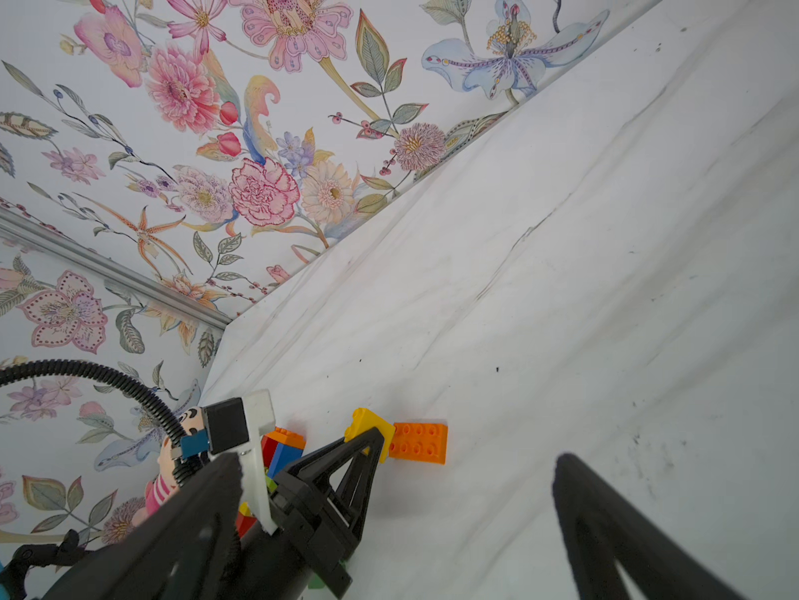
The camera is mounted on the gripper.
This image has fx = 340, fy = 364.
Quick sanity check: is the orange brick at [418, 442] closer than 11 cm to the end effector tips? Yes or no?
no
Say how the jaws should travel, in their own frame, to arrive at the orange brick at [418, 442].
2.0 cm to the right, then 18.1 cm down, then 16.5 cm forward
